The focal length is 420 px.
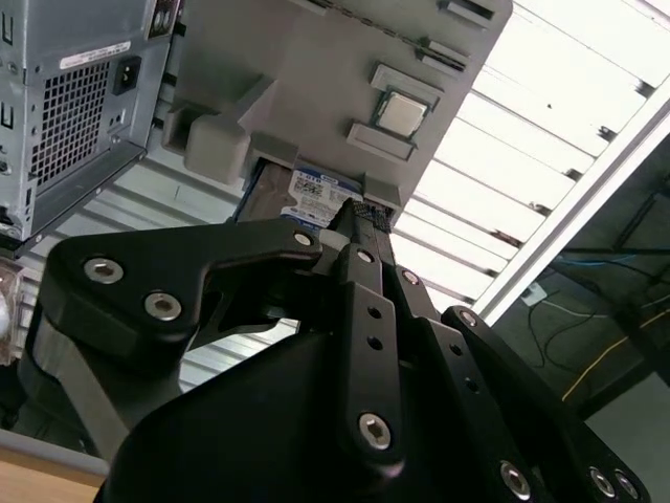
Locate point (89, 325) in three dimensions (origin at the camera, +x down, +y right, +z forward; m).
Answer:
(0.012, -0.040, 0.068)

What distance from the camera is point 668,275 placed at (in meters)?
1.339

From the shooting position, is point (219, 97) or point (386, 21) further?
point (219, 97)

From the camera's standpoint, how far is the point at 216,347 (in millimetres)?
498

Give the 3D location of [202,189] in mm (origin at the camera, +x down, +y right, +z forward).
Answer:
(-57, -122, 389)

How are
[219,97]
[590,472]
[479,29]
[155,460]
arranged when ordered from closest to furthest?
[155,460]
[590,472]
[479,29]
[219,97]

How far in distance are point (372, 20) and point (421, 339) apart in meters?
0.277

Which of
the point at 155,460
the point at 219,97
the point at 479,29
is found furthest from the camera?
the point at 219,97

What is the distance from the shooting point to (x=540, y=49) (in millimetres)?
314

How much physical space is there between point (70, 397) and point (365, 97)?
0.305 m

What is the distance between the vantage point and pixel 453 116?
337mm

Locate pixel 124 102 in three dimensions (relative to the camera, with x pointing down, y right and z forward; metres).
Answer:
(-0.112, -0.159, 0.314)

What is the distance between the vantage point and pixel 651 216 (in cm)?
124.6

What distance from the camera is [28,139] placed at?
0.628 ft

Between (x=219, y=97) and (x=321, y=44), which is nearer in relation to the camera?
(x=321, y=44)

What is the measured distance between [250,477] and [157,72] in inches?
13.45

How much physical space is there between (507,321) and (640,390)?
64.1 cm

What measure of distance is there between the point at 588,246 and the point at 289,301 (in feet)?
4.799

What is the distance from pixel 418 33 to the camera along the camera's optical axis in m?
0.304

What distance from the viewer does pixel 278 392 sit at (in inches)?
2.80

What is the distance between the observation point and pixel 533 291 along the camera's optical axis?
4.649ft

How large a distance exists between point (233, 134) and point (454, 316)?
0.497ft

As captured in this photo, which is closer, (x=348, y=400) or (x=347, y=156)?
(x=348, y=400)
